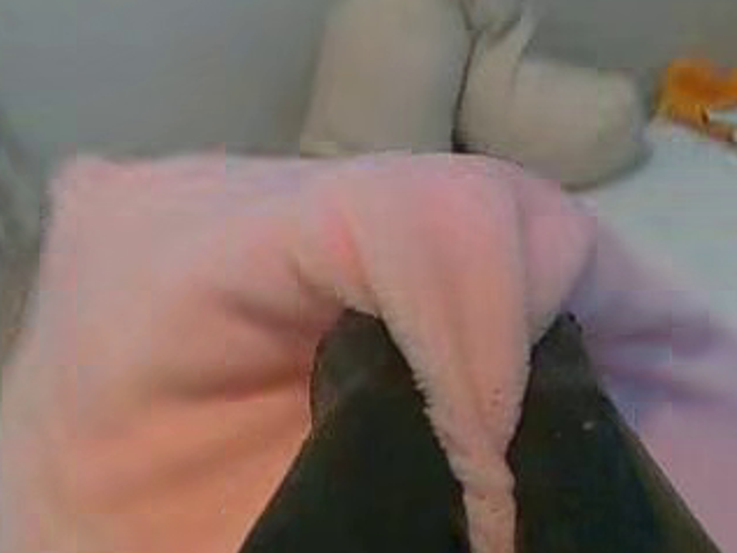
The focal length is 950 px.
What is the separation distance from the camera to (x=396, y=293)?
0.273 feet

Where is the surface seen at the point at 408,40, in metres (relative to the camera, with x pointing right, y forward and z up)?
(0.041, 0.997, 0.249)

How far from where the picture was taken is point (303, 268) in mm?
99

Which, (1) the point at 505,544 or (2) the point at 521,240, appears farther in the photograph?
(2) the point at 521,240

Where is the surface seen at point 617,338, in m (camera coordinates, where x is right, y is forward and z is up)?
(0.030, 0.115, -0.007)

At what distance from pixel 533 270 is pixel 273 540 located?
0.125ft

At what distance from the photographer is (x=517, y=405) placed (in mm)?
73

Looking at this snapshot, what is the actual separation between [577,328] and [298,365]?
3.4cm

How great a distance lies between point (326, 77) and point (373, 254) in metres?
1.00

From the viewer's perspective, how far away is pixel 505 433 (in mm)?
71

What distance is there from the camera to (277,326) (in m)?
0.10

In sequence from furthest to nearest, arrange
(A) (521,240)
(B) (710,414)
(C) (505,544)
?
(B) (710,414), (A) (521,240), (C) (505,544)

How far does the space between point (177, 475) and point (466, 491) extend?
5.9 centimetres

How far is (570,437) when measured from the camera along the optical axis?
6.9 centimetres

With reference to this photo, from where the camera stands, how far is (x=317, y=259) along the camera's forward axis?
0.10 meters

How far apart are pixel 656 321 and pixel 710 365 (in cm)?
1.4

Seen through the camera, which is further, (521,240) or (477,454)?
(521,240)

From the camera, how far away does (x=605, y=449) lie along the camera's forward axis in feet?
0.22

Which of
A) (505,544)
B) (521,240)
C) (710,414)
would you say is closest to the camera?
(505,544)

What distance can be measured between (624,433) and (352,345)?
0.082 ft

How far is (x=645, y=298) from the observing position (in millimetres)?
118

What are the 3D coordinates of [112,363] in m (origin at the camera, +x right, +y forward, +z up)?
(-0.033, 0.123, -0.011)
